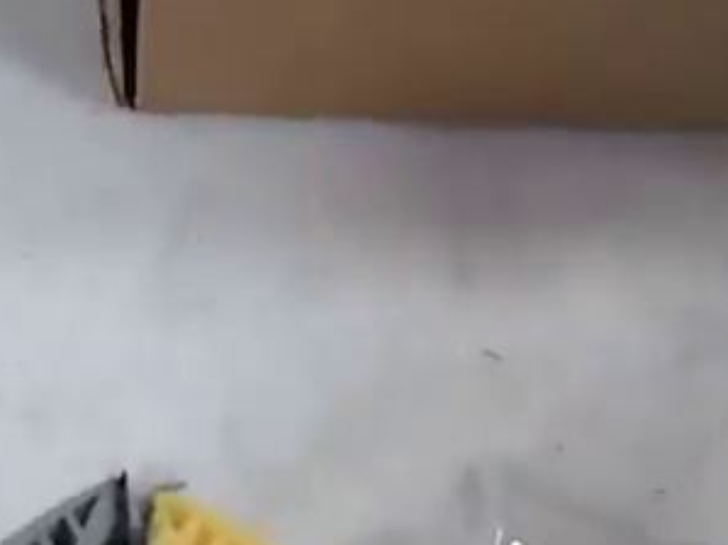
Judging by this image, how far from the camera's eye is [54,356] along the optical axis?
16.9 centimetres

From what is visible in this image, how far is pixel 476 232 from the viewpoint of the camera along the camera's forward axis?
0.630 feet

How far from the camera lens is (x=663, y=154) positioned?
204 mm

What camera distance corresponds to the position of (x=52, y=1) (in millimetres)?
187

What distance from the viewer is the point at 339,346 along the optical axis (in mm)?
179

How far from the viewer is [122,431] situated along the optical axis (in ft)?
0.55

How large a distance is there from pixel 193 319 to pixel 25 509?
0.04 metres

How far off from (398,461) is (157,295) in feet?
0.15

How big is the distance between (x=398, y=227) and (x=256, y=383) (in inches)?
1.45

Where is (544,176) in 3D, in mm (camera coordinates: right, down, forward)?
(31, -17, 199)

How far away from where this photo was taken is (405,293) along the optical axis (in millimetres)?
185

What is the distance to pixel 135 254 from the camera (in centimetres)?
17.6

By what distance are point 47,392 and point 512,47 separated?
0.295 ft

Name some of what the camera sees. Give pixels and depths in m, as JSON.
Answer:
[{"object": "brown cardboard box", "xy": [534, 27], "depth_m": 0.172}]

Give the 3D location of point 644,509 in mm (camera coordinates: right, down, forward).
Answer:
(45, 39, 183)
